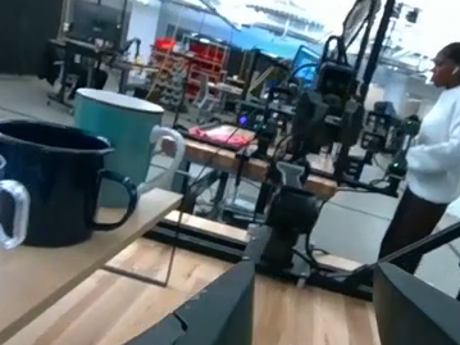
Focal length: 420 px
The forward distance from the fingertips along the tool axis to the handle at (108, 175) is 268 millimeters.
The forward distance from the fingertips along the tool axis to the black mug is 240 millimeters.
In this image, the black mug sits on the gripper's left.
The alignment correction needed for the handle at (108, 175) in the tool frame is 170 millimeters left and 42 millimeters down.
